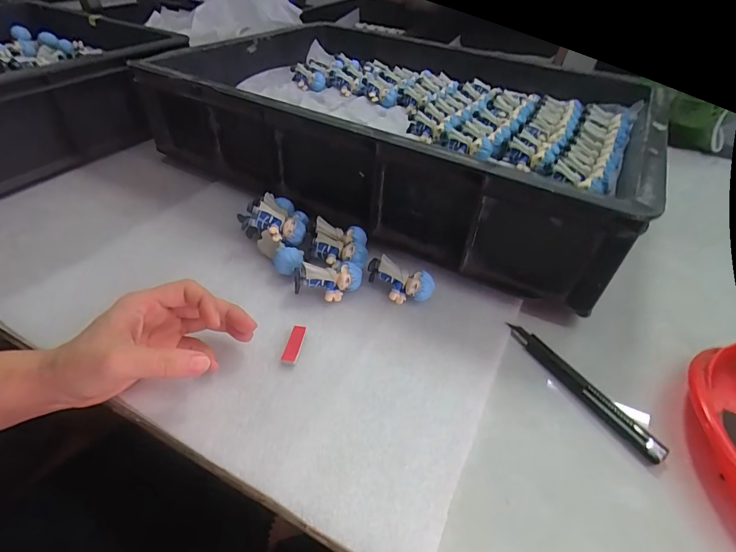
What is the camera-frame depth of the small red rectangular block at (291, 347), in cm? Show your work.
Opposite edges: (300, 325), (286, 364)
Physical size across the view ≈ 3.4 cm
Apparent size = √((300 - 286)² + (364 - 325)²) = 41 px
Focal length ≈ 390 px
Distance = focal length × physical size / apparent size = 390 × 3.4 / 41 = 32.3 cm
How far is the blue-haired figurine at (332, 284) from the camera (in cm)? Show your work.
Opposite edges: (294, 281), (361, 281)
Physical size across the view ≈ 6.3 cm
Apparent size = 361 - 294 = 67 px
Distance = focal length × physical size / apparent size = 390 × 6.3 / 67 = 36.7 cm
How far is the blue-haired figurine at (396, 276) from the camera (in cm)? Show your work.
Opposite edges: (367, 266), (432, 293)
Physical size across the view ≈ 6.6 cm
Apparent size = √((432 - 367)² + (293 - 266)²) = 70 px
Distance = focal length × physical size / apparent size = 390 × 6.6 / 70 = 36.8 cm
